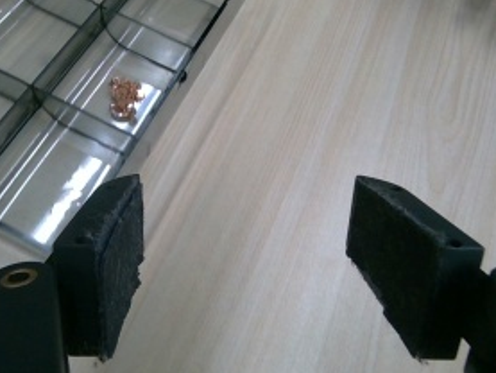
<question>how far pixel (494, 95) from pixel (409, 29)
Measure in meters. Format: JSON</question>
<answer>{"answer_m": 0.072}</answer>
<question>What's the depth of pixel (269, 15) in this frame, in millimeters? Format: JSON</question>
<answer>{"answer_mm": 255}</answer>
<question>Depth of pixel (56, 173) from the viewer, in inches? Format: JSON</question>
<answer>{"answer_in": 7.1}</answer>
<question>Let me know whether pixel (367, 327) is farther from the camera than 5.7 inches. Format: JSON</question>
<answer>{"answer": true}</answer>
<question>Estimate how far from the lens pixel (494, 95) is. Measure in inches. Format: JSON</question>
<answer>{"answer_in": 10.7}</answer>
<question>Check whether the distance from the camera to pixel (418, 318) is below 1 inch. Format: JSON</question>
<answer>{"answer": false}</answer>
